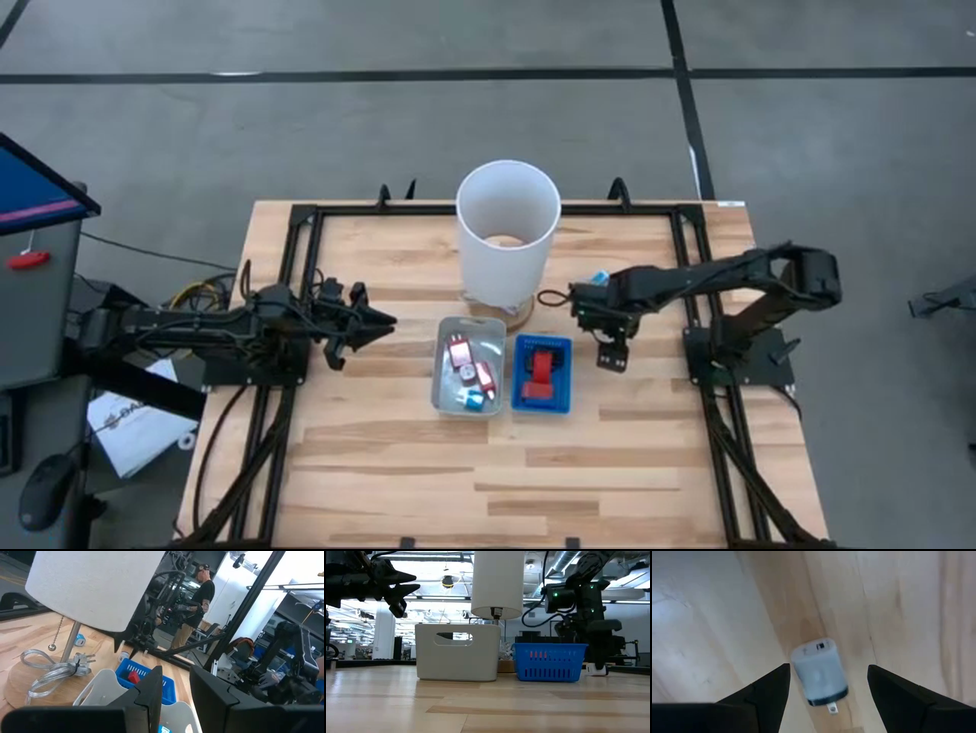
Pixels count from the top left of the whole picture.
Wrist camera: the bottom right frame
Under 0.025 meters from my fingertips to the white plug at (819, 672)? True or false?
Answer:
true
